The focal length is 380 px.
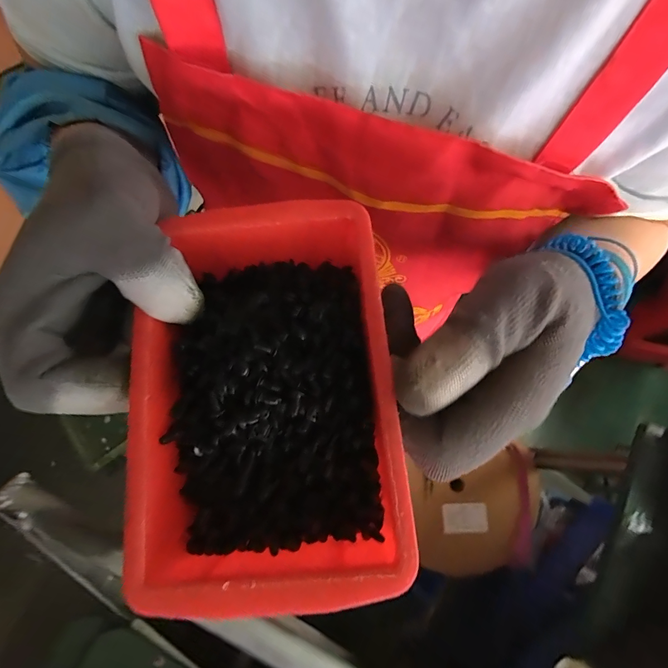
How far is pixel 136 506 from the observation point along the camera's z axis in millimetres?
133

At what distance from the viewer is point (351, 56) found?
0.570ft

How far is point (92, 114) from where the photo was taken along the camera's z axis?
0.23 meters

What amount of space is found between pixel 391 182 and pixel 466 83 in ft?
0.18

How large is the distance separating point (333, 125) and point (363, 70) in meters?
0.03

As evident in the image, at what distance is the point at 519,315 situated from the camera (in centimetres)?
14.1

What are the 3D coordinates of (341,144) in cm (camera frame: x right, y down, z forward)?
(0.4, -9.5, 19.3)

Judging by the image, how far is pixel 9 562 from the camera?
4.170ft

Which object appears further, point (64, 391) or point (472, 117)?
point (472, 117)

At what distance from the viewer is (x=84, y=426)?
3.510 feet

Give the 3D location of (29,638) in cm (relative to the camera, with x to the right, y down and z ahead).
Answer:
(-71.0, 70.9, 89.5)

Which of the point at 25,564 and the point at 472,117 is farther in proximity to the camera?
the point at 25,564

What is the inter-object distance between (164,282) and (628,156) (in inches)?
9.26

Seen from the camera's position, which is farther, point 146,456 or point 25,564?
point 25,564

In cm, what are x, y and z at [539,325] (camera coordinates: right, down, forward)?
(7.6, -0.3, 14.2)

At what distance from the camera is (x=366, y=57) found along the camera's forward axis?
0.17 m

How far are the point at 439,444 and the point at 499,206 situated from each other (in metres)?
0.15

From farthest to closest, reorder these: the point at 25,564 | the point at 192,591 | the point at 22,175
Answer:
the point at 25,564
the point at 22,175
the point at 192,591

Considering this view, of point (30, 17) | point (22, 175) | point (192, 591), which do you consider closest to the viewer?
point (192, 591)

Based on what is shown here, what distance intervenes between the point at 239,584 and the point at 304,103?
0.655ft

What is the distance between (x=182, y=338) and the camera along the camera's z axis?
16.6 cm

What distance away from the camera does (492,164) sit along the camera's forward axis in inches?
7.55

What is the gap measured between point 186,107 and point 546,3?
17.3cm
